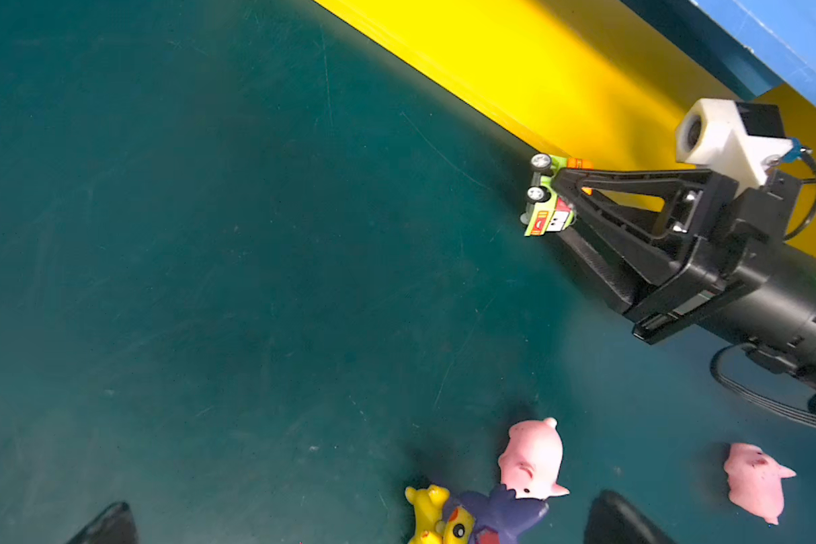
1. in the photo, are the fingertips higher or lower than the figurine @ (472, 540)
Higher.
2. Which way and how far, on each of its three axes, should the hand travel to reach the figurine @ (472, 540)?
Right by 53 millimeters; down by 106 millimeters; forward by 65 millimeters.
